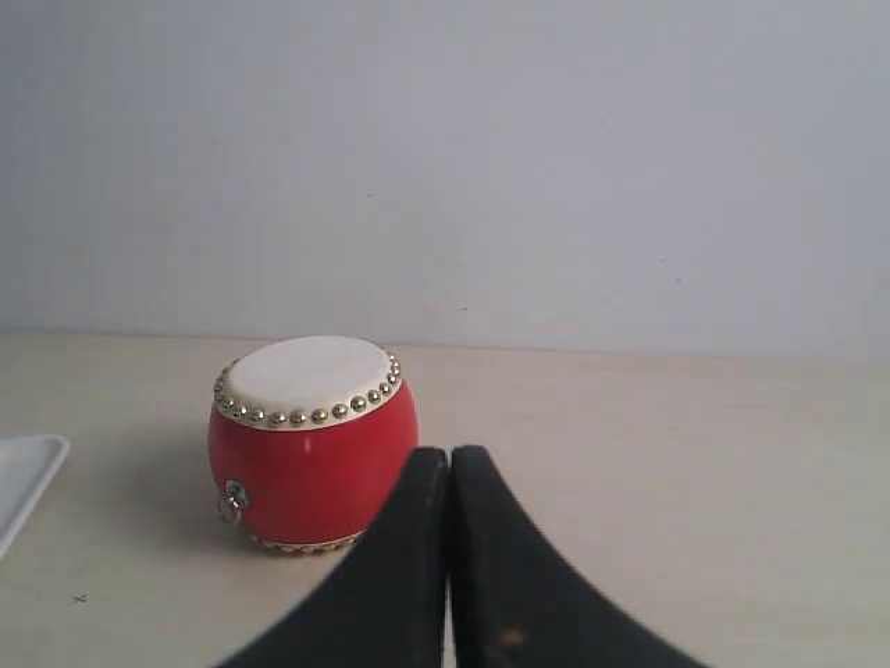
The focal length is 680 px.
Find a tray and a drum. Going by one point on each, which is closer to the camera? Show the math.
Tray: pixel (21, 480), depth ≈ 51.5 cm
Drum: pixel (313, 443), depth ≈ 39.7 cm
Comparison: 39.7 < 51.5
Closer to the camera: drum
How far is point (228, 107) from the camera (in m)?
0.634
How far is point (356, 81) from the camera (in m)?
0.602
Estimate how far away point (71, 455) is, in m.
0.550
